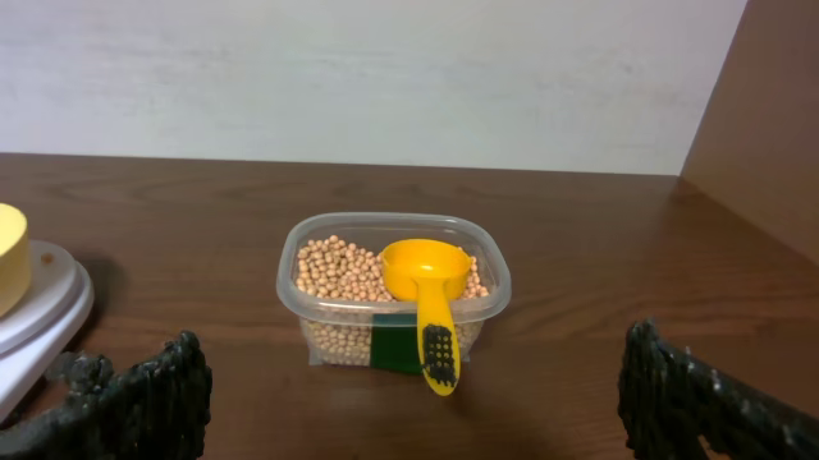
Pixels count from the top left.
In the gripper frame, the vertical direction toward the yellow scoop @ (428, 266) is down.
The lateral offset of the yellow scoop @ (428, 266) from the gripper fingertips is 16 mm right.
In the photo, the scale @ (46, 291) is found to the left of the gripper.
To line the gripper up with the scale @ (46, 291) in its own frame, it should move 260 mm left and 94 mm down.
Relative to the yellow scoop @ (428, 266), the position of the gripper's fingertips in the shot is lower.
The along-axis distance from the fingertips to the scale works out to 177 mm.
